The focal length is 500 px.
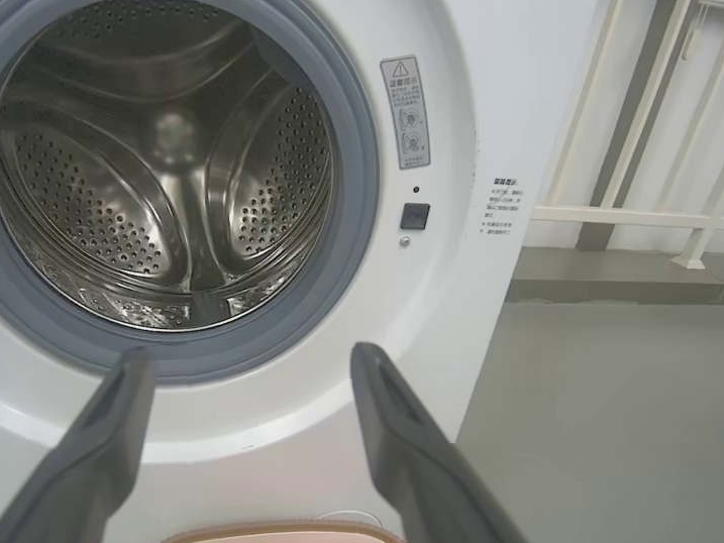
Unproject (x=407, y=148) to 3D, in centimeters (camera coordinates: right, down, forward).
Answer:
(3.3, -9.5, 39.8)

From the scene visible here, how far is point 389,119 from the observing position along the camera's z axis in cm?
38.3

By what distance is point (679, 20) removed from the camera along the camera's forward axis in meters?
1.398

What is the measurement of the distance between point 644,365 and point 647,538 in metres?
0.529

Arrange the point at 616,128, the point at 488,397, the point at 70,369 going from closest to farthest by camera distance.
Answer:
1. the point at 70,369
2. the point at 488,397
3. the point at 616,128

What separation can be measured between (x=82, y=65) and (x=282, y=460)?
511 millimetres

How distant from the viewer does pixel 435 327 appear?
1.509ft

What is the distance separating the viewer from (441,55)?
1.213 ft

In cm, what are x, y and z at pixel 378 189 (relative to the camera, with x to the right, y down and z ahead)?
(1.2, -6.6, 40.7)

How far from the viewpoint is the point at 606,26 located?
1.384 metres

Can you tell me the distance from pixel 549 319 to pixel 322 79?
3.784 feet

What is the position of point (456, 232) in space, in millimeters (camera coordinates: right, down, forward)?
(75, -32, 430)

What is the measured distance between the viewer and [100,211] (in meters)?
0.640

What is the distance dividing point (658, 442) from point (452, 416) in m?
0.637

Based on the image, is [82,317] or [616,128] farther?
[616,128]

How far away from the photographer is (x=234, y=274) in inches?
28.72

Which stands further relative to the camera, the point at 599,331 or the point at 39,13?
the point at 599,331

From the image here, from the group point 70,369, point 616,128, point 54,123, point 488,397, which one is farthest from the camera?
point 616,128

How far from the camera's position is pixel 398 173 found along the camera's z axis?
1.329 ft

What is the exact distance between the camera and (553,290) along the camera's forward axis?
1507 millimetres

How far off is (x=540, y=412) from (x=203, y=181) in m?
0.736

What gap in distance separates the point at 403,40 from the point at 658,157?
1573 mm

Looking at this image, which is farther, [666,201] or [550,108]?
[666,201]
